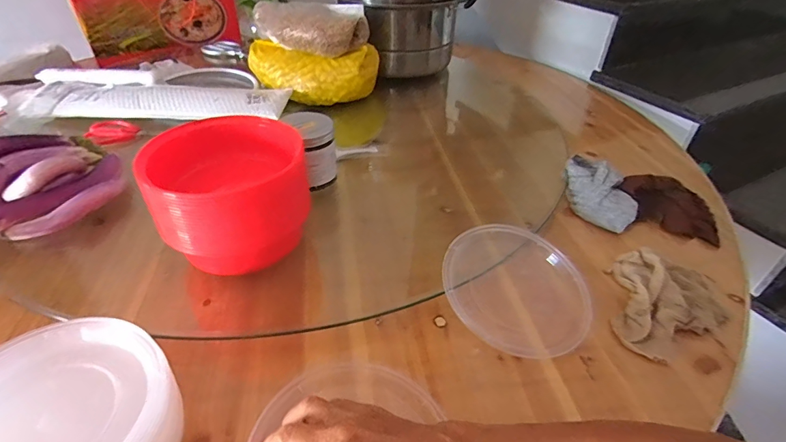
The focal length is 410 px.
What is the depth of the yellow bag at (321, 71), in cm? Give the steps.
Endpoints: (248, 67), (378, 73)
Actual size ≈ 26.5 cm
Size in the image = √((378 - 248)² + (73 - 67)²) = 130 px
Distance from the camera = focal length · actual size / size in the image = 410 · 26.5 / 130 = 83.6 cm
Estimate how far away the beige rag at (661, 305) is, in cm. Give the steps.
Endpoints: (612, 318), (728, 318)
Actual size ≈ 13.5 cm
Size in the image = 728 - 612 = 116 px
Distance from the camera = focal length · actual size / size in the image = 410 · 13.5 / 116 = 47.7 cm
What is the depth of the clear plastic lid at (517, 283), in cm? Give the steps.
Endpoints: (445, 293), (590, 294)
Actual size ≈ 17.0 cm
Size in the image = √((590 - 445)² + (294 - 293)²) = 145 px
Distance from the camera = focal length · actual size / size in the image = 410 · 17.0 / 145 = 48.1 cm
